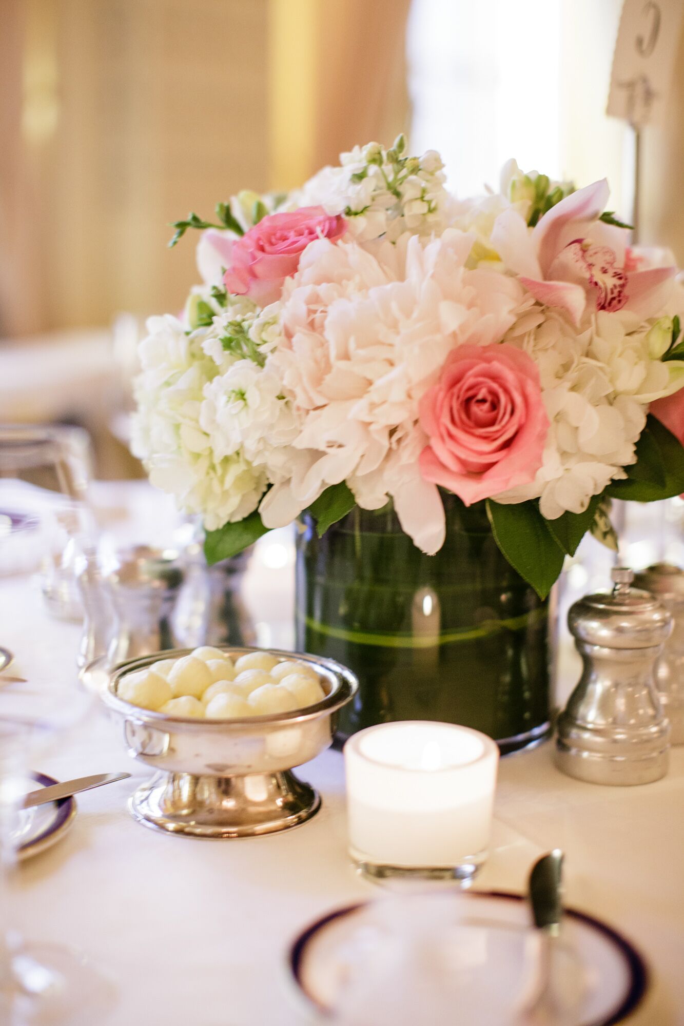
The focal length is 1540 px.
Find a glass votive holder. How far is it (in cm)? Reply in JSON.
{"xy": [420, 800], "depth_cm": 65.0}
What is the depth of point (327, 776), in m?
0.770
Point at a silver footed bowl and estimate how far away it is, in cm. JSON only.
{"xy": [227, 758], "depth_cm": 68.4}
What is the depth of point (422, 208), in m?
0.740
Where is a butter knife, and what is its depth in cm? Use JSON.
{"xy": [545, 939], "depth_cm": 55.6}
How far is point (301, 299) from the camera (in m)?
0.711
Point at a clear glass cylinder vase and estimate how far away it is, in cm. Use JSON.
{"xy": [427, 625], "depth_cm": 77.1}
